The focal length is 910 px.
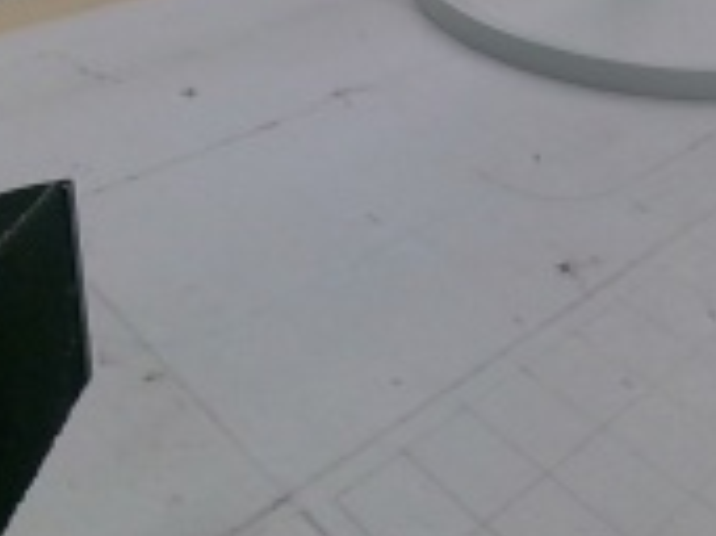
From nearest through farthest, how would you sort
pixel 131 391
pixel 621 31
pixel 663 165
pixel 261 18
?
pixel 131 391 < pixel 663 165 < pixel 621 31 < pixel 261 18

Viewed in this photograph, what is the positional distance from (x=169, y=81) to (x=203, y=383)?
6.21 inches

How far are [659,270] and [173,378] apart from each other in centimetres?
13.5

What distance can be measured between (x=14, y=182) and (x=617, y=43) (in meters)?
0.226

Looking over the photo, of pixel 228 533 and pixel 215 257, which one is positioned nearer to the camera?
pixel 228 533

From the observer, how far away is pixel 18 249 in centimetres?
8.9

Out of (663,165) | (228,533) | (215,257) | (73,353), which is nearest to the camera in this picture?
(73,353)

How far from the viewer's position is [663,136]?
31.4 centimetres

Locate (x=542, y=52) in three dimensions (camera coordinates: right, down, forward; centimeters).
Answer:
(7.1, -8.4, 34.5)

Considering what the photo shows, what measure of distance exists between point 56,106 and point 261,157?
0.082 meters

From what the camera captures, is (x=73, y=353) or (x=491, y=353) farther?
(x=491, y=353)

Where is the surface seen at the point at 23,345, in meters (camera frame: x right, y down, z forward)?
(-0.033, 0.007, 0.090)

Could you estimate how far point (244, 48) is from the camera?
0.363 meters

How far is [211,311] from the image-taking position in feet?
0.775

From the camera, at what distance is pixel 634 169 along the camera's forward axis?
297 millimetres

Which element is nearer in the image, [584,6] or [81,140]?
[81,140]

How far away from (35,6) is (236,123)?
142mm

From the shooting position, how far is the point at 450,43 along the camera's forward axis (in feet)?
1.213

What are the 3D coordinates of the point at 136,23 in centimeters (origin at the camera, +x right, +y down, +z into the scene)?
(-9.5, -10.5, 38.0)

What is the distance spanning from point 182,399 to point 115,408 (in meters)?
0.015

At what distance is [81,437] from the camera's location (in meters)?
0.202

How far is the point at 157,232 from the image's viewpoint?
0.861 feet

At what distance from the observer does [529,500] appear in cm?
19.3
